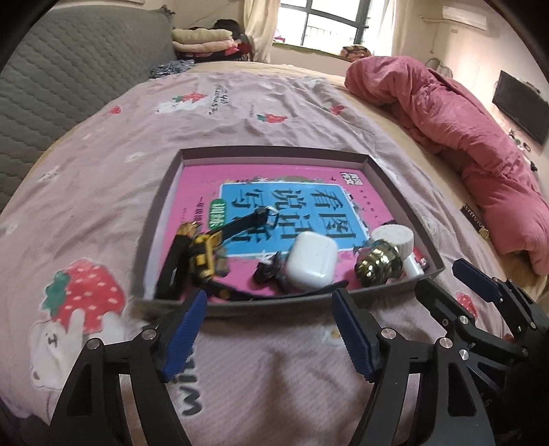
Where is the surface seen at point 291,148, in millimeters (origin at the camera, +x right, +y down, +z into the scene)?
(31, -131, 298)

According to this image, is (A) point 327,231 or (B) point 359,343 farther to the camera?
(A) point 327,231

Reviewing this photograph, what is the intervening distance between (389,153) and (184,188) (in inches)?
16.77

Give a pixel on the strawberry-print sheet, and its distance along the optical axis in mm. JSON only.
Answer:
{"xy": [103, 172], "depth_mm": 257}

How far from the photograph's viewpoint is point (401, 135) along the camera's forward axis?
583 millimetres

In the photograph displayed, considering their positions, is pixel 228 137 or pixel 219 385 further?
pixel 228 137

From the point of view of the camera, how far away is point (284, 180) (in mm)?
285

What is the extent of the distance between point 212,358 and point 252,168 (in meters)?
0.249

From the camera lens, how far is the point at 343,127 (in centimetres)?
47.6

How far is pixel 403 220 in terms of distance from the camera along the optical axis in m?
0.244

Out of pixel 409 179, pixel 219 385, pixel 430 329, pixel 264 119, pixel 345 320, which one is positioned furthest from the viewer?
pixel 264 119

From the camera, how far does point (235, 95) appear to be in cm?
51.4

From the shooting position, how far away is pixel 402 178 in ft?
1.196

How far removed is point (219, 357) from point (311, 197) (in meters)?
0.212

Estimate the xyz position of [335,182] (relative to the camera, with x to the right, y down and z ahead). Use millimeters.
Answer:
(95, -79, 298)

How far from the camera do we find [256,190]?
26.4 cm

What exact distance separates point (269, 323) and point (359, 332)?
0.106 m

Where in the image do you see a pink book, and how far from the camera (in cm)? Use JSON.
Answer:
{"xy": [206, 178], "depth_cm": 27.2}

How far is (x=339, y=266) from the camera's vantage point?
202 mm
